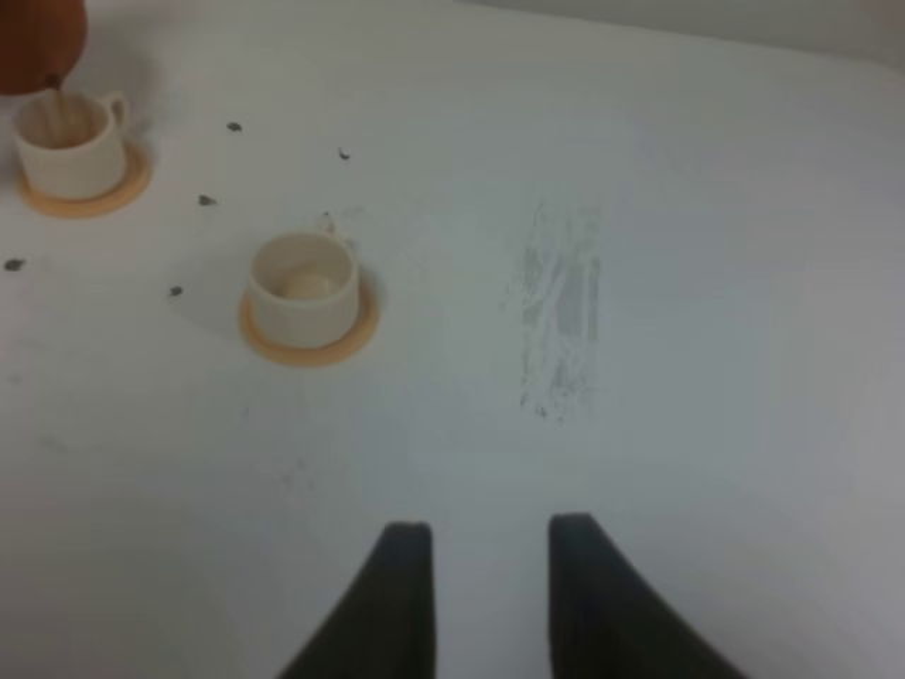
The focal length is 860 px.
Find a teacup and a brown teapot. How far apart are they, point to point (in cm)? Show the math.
Teacup: at (71, 144), depth ≈ 51.6 cm
Brown teapot: at (43, 31), depth ≈ 44.9 cm
Gap in the image plane ≈ 4.6 cm
Depth gap = 51.6 − 44.9 = 6.7 cm
Total distance = √(gap in the image plane² + depth gap²) = √(4.6² + 6.7²) = 8.1 cm
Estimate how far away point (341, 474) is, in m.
0.410
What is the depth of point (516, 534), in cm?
39.8
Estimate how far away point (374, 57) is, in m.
0.638
